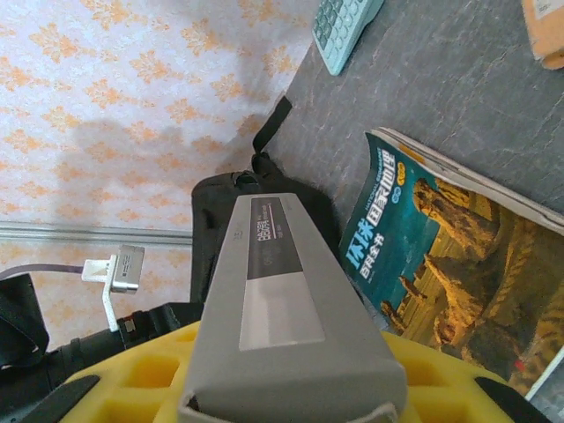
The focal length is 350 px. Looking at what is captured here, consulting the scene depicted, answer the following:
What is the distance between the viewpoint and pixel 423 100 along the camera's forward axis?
0.320 meters

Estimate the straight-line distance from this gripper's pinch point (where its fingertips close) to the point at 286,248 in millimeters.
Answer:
25

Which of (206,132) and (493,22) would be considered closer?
(493,22)

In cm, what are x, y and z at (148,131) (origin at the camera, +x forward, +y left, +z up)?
(63.1, 25.2, 14.1)

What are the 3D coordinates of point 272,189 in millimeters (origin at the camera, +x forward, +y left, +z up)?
(446, 17, 25)

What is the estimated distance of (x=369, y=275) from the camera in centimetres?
35.4

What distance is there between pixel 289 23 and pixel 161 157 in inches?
14.14

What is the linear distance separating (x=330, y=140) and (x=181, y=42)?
265 millimetres

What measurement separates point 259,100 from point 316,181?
22.4cm

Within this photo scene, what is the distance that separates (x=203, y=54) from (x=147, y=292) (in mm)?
590

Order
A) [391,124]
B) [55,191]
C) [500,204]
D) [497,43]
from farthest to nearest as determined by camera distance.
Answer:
1. [55,191]
2. [391,124]
3. [497,43]
4. [500,204]

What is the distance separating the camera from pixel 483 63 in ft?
0.880

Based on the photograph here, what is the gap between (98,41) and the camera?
481 millimetres

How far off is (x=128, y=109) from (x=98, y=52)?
0.108m

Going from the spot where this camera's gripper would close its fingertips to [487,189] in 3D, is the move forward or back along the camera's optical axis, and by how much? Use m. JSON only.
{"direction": "forward", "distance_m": 0.132}

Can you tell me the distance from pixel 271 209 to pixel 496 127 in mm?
208

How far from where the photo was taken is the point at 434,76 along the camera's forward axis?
12.25 inches

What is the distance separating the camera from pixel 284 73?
1.881 feet

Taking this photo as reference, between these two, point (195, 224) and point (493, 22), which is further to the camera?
point (195, 224)

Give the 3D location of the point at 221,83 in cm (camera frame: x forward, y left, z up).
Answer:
(57.0, 10.6, 20.8)

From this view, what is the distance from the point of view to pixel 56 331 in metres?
0.725

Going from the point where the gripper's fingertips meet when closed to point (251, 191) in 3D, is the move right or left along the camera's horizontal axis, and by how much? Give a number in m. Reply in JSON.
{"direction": "left", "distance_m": 0.048}

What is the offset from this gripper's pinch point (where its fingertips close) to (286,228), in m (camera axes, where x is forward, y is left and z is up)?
(0.025, 0.000, 0.028)

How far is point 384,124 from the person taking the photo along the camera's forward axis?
36.5cm

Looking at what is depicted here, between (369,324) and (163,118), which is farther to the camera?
(163,118)

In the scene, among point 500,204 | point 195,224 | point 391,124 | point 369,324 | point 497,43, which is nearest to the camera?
point 369,324

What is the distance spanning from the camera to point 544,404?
0.695 ft
